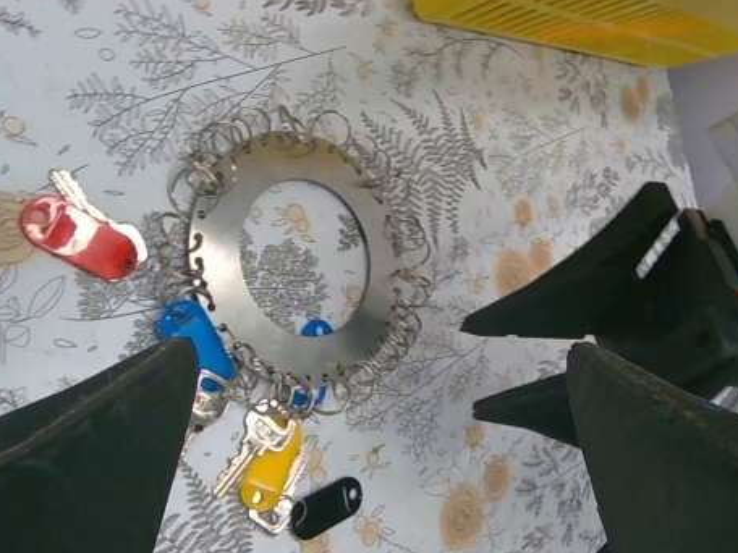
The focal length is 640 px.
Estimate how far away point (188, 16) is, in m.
0.315
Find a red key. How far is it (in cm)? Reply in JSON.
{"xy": [54, 225], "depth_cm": 26.1}
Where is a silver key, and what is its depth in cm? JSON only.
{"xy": [262, 435], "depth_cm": 31.5}
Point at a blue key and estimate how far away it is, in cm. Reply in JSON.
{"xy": [183, 319], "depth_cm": 29.0}
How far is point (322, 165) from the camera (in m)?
0.360
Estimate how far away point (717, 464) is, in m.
0.083
